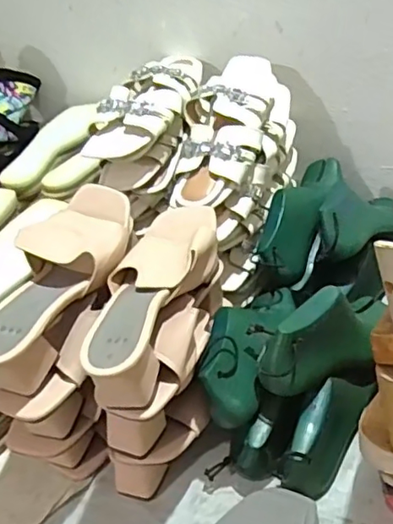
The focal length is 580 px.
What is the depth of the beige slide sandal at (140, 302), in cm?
57.6
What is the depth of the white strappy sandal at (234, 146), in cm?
74.8
